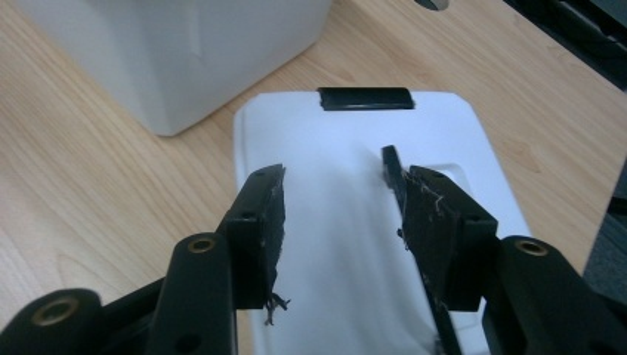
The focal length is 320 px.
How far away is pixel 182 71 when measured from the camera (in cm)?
15.9

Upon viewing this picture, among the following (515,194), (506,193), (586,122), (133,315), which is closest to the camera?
(133,315)

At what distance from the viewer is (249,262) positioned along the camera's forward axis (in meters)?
0.07

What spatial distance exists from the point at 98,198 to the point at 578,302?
0.21 metres

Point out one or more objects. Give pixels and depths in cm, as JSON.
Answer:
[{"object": "thin black strip", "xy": [392, 184], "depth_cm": 18.8}]

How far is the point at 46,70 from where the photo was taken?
7.99 inches

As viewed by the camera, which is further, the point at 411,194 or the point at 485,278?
the point at 411,194

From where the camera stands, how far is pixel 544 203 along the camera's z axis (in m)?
0.26

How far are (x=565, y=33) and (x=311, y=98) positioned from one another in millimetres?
1856

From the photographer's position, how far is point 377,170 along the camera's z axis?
0.652 ft

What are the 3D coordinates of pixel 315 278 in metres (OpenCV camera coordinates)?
(0.001, 0.052, 0.165)

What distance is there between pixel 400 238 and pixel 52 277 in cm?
18.2

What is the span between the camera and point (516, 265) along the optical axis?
0.205 feet

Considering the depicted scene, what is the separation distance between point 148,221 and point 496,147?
0.879 feet

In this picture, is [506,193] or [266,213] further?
[506,193]

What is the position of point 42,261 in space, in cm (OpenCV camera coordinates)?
(-13.6, 4.2, 16.1)

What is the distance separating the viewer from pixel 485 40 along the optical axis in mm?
331

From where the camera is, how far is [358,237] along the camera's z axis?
0.18 meters
